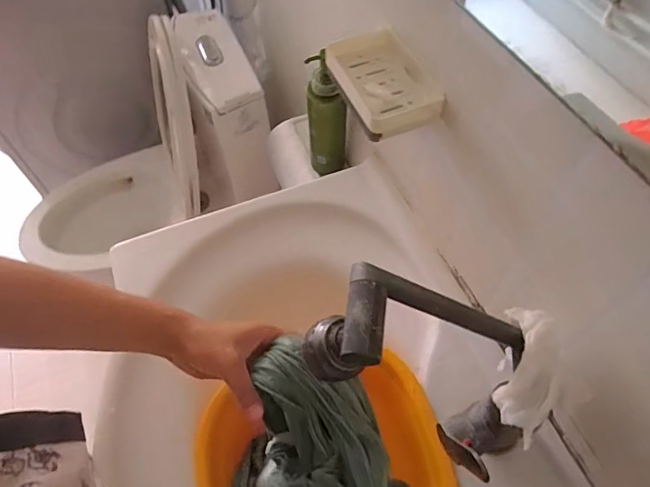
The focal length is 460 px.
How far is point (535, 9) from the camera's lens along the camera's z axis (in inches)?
84.02

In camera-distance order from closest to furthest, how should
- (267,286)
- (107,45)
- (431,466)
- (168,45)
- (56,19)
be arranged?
(431,466) < (267,286) < (168,45) < (56,19) < (107,45)

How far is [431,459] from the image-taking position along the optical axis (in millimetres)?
504

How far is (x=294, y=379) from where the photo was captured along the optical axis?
403 millimetres

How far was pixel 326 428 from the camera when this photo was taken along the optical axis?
0.402 meters

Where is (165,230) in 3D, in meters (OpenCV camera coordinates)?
(-0.236, -0.019, 0.676)

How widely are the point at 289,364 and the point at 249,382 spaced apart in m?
0.038

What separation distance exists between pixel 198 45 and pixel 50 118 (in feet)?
2.177

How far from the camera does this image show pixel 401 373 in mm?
547

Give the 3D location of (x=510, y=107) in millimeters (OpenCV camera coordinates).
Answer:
(241, -177, 597)

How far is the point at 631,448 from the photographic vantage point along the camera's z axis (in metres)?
0.404

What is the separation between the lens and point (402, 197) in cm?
67.9

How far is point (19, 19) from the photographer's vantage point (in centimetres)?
115.1

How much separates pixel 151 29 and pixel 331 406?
0.947 meters

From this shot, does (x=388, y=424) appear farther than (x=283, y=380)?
Yes

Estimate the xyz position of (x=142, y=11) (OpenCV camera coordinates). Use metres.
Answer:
(-0.510, -0.652, 1.284)

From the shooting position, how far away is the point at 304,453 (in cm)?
43.3

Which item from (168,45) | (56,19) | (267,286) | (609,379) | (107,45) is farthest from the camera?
(107,45)

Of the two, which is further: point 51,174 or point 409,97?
point 51,174

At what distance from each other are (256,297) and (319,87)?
337mm

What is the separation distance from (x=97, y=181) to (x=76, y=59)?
35.3 centimetres

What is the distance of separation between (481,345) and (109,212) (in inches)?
48.64

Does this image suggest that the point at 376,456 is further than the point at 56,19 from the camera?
No
